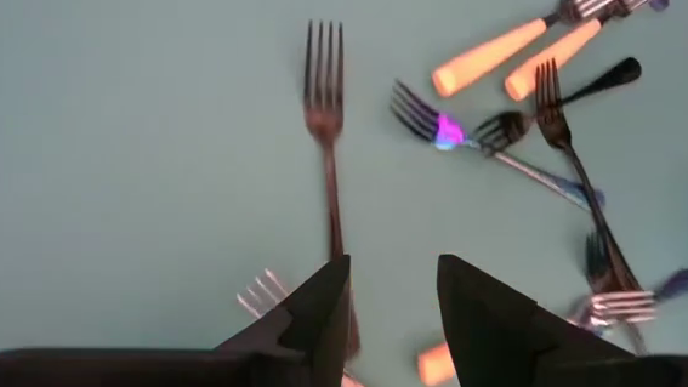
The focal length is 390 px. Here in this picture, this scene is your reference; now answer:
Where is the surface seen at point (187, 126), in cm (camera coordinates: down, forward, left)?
(-3.9, 23.2, 9.1)

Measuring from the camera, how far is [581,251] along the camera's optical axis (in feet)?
1.014

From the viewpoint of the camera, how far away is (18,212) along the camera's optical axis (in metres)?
0.206

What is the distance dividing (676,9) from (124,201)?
498 mm

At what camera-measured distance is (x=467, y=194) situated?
282mm

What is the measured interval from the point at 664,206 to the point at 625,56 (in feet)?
0.457

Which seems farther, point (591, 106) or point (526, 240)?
point (591, 106)

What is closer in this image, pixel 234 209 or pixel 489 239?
pixel 234 209

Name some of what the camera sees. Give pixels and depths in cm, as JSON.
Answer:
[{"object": "dark fork", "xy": [323, 137], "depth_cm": 25.2}]

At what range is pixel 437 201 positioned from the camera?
0.902 feet

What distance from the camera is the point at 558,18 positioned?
0.314 metres

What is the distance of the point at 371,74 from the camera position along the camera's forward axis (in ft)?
0.879

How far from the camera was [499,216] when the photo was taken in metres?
0.289

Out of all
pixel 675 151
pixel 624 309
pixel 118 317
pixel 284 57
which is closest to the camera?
pixel 118 317

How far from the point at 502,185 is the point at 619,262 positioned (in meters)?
0.127

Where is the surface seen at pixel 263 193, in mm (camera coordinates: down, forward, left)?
(0, 242, 49)

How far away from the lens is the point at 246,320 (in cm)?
23.3

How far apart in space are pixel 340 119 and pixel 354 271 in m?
0.099
